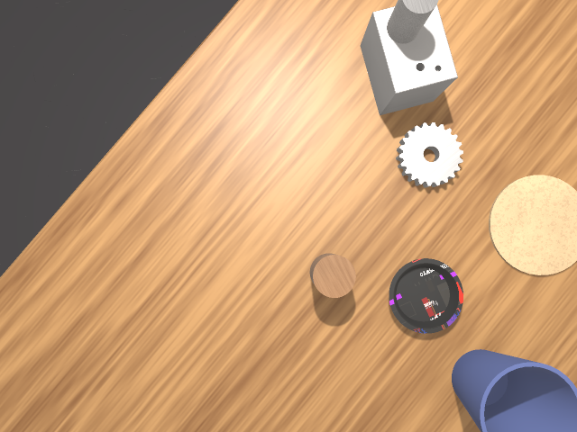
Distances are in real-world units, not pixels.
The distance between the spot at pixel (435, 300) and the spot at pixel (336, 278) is 10.8 cm.
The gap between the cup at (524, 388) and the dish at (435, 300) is 3.0 cm.
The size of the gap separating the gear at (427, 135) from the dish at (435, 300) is 6.3 cm.
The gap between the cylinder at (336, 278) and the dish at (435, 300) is 3.6 cm.
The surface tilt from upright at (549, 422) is 7°.
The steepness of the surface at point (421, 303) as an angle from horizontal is 0°.
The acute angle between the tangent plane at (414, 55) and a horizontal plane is 0°.
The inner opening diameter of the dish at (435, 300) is 5.7 cm.
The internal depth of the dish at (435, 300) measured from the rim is 1.1 cm.
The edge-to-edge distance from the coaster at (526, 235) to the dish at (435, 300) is 4.6 cm.
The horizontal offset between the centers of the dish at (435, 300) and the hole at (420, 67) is 18.3 cm.
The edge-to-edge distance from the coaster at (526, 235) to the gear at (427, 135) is 4.4 cm.
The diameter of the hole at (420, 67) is 0.7 cm.
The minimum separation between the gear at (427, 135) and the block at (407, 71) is 1.9 cm.
